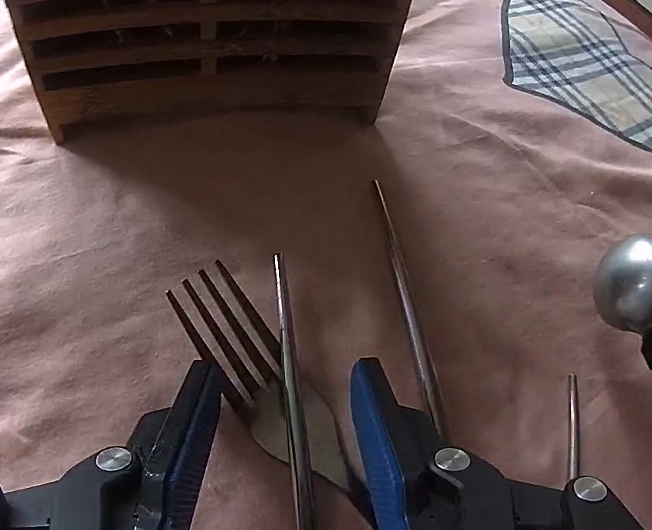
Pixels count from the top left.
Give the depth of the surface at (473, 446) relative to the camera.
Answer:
13 cm
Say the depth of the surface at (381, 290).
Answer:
15 cm
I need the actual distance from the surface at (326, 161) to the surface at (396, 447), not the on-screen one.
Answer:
12 cm
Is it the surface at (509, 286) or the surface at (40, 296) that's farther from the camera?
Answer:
the surface at (509, 286)
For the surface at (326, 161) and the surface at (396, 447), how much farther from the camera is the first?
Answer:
9 cm
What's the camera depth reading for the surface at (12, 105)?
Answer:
17 cm
